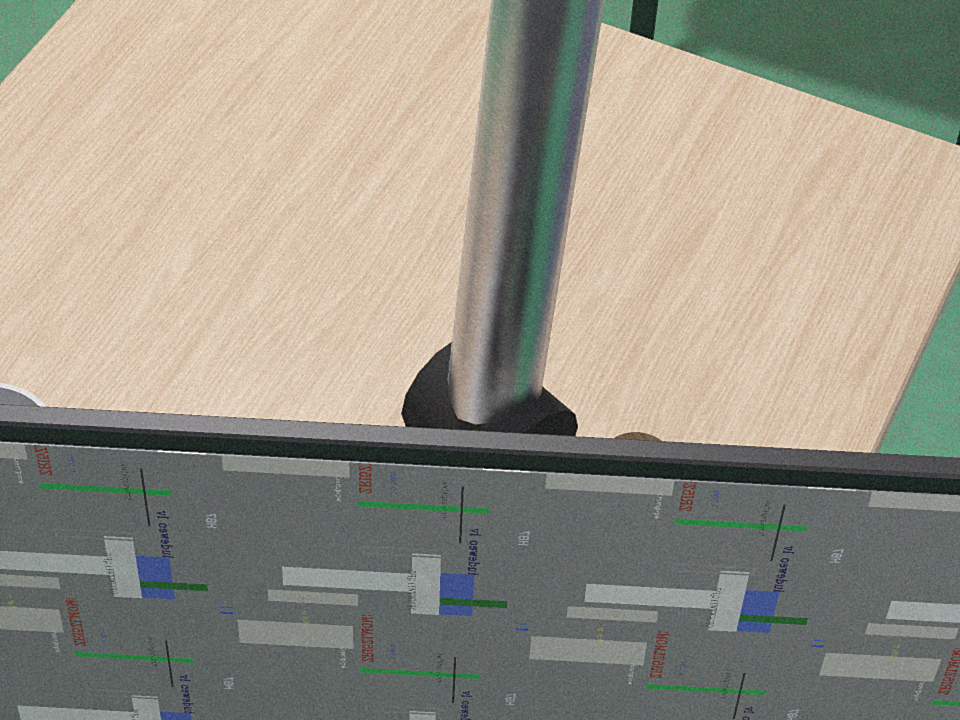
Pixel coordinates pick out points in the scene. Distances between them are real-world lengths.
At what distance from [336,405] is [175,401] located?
94 mm

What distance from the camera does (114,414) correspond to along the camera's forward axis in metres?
0.659

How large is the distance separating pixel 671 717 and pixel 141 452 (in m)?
0.220

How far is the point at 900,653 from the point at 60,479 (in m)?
0.278

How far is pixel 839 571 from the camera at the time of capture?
69.4cm

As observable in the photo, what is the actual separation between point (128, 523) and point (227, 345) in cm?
63.8

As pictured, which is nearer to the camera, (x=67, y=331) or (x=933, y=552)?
(x=933, y=552)

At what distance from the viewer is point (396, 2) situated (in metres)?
1.523

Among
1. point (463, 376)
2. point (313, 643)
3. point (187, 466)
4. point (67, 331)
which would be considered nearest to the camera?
point (187, 466)

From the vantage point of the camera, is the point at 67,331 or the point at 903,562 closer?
the point at 903,562

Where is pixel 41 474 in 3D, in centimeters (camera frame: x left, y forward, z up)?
(13.3, 67.3, -3.5)

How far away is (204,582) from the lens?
715 millimetres

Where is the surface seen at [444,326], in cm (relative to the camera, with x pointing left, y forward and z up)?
(2.1, 134.1, 2.0)

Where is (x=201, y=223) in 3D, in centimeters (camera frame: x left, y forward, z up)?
(17.4, 138.7, 8.5)

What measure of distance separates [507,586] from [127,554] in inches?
4.78

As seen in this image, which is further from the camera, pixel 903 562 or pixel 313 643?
pixel 313 643

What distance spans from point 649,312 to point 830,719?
0.609 m

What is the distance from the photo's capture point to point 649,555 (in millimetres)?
692

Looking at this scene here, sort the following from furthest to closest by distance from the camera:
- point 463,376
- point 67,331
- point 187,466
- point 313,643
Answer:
point 67,331 > point 463,376 > point 313,643 > point 187,466

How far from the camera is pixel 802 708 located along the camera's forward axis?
2.490 feet

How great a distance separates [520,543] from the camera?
27.17 inches

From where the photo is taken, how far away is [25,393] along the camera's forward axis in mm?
1198

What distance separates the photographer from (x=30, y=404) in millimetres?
1199
